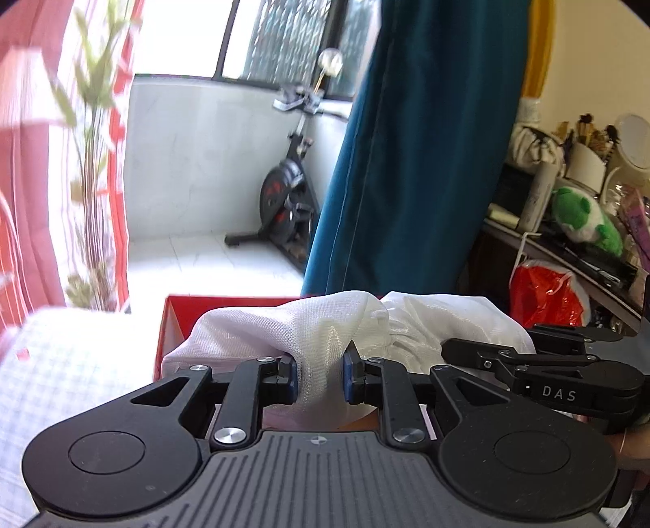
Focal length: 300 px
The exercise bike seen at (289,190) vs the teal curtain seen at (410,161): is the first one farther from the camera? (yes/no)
Yes.
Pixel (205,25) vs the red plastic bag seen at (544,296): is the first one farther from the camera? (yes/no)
Yes.
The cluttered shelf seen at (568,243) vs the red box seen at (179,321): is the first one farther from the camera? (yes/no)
Yes.
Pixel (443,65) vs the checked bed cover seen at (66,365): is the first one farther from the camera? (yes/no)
Yes.
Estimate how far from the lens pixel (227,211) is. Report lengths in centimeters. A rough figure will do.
199
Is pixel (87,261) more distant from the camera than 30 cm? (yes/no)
Yes.
